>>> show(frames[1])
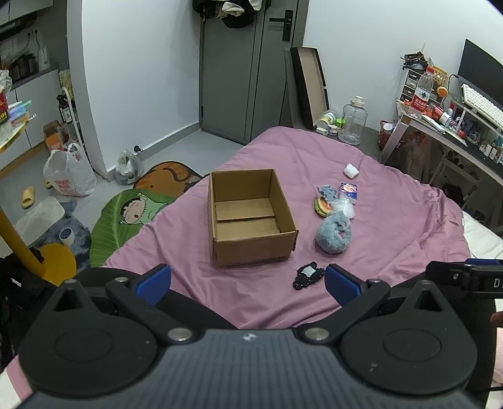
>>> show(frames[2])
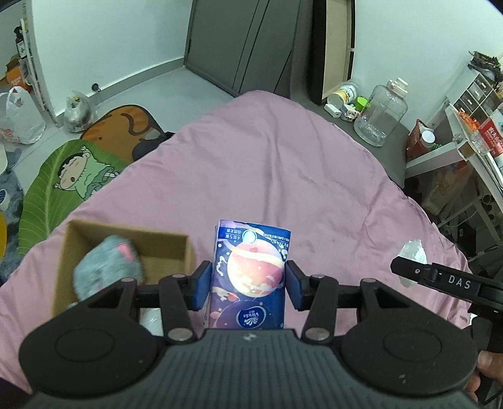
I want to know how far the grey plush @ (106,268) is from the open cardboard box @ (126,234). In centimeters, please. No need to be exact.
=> 4
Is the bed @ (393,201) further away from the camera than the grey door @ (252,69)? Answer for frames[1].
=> no
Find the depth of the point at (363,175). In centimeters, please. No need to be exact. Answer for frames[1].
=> 73
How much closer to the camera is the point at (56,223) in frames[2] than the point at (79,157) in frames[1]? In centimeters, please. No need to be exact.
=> 36
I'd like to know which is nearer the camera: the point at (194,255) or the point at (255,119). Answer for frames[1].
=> point at (194,255)
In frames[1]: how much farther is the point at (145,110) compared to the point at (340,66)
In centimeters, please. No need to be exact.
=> 26
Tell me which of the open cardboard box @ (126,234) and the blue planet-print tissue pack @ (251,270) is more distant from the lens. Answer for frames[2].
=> open cardboard box
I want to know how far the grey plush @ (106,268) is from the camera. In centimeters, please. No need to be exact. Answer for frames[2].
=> 21
